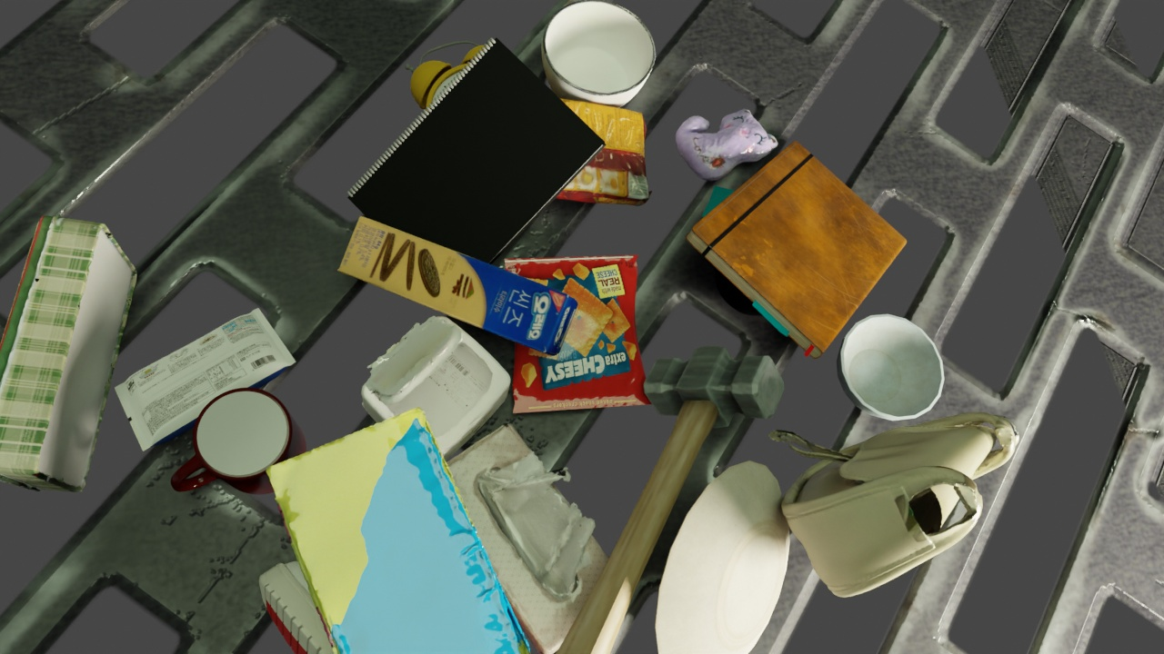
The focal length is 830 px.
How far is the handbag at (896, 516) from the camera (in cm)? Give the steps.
Edges: (773, 435), (1018, 435)
Real size ≈ 19.8 cm
Size in pixels = 1018 - 773 = 245 px
Distance from the camera = focal length × real size / size in pixels = 830 × 19.8 / 245 = 67.1 cm
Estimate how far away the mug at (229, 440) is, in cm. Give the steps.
Edges: (172, 486), (302, 433)
Real size ≈ 11.4 cm
Size in pixels = √((302 - 172)² + (486 - 433)²) = 140 px
Distance from the camera = focal length × real size / size in pixels = 830 × 11.4 / 140 = 67.6 cm
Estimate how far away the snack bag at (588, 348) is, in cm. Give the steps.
Edges: (576, 257), (576, 410)
Real size ≈ 14.4 cm
Size in pixels = 410 - 257 = 153 px
Distance from the camera = focal length × real size / size in pixels = 830 × 14.4 / 153 = 78.1 cm
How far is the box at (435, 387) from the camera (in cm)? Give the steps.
Edges: (462, 328), (374, 421)
Real size ≈ 10.7 cm
Size in pixels = √((462 - 374)² + (421 - 328)²) = 128 px
Distance from the camera = focal length × real size / size in pixels = 830 × 10.7 / 128 = 69.4 cm
